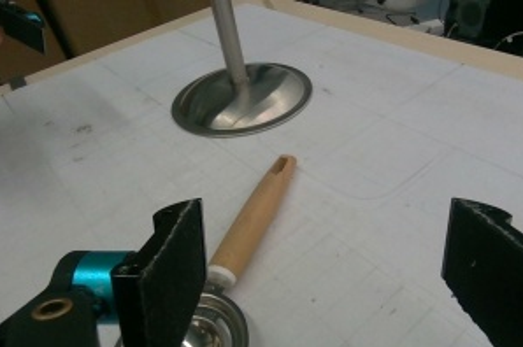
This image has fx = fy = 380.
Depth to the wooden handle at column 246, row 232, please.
24.1 cm.
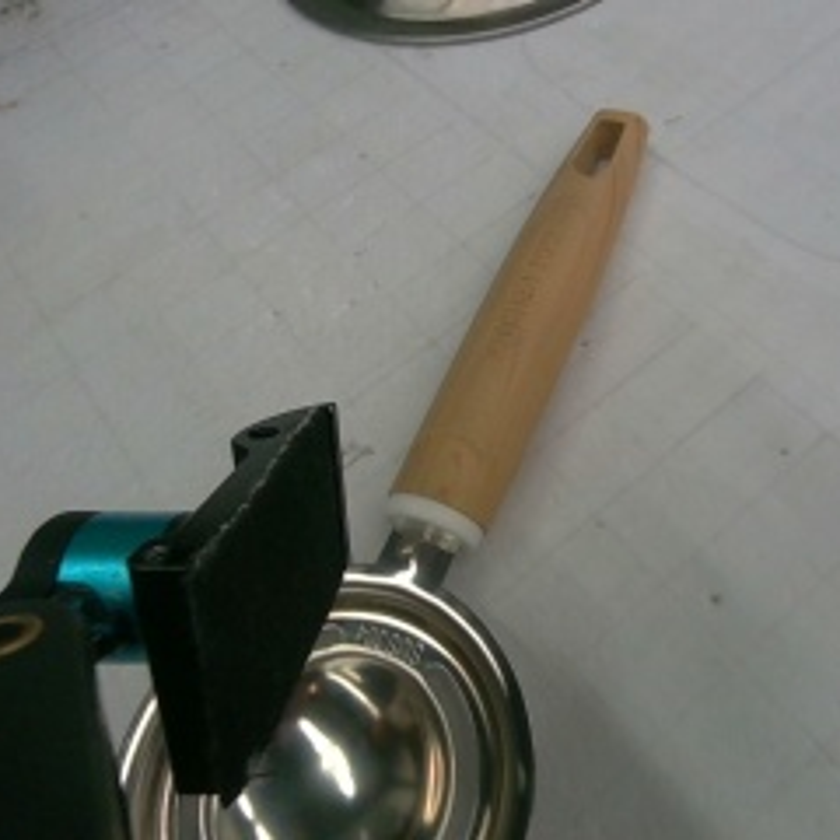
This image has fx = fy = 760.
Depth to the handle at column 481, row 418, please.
15.0 cm.
